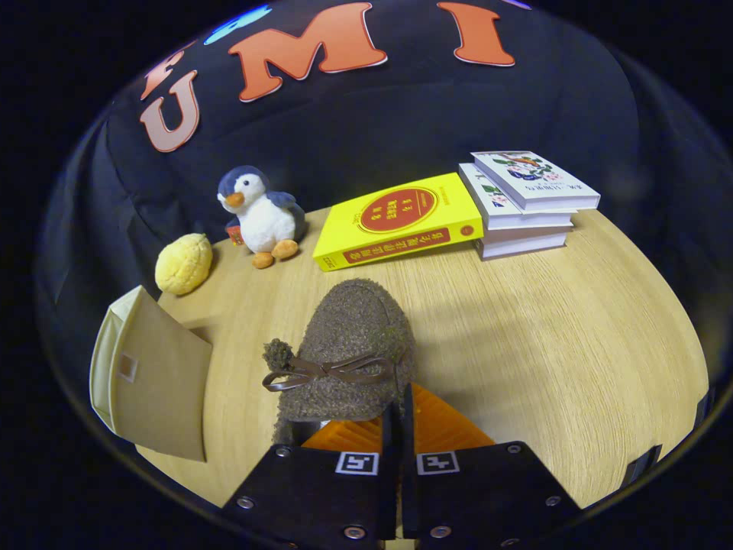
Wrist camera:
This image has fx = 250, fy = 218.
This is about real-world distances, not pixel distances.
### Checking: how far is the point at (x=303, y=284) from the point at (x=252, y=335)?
approx. 13.1 cm

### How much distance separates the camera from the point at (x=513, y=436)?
approx. 15.9 cm

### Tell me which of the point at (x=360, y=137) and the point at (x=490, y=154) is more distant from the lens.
the point at (x=360, y=137)

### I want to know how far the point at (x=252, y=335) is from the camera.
approx. 36.2 cm

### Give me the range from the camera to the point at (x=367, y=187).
approx. 62.2 cm

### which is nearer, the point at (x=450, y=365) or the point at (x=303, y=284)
the point at (x=450, y=365)

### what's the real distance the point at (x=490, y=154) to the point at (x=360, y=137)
approx. 29.9 cm

